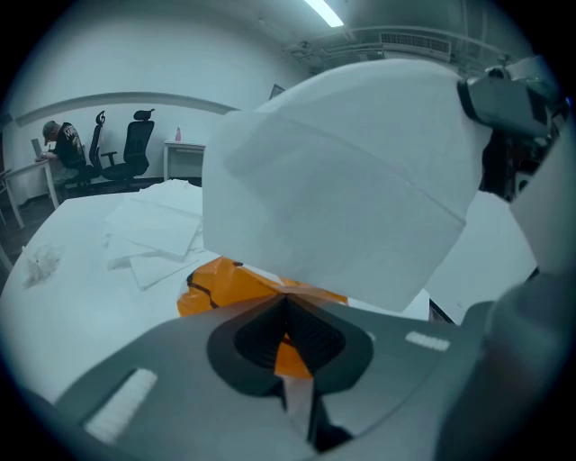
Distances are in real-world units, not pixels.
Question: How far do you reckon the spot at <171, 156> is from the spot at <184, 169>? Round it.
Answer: My estimate is 0.3 metres.

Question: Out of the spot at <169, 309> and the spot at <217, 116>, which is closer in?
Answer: The closer one is the spot at <169, 309>.

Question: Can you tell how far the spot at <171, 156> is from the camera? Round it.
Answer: 1.6 metres, roughly.

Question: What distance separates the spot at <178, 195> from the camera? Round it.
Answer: Its depth is about 0.2 metres.

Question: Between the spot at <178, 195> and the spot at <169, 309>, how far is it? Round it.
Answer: That's roughly 0.2 metres.

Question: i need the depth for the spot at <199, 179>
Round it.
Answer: About 2.1 metres from the camera.

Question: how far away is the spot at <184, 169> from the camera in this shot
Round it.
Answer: It's 1.8 metres away.

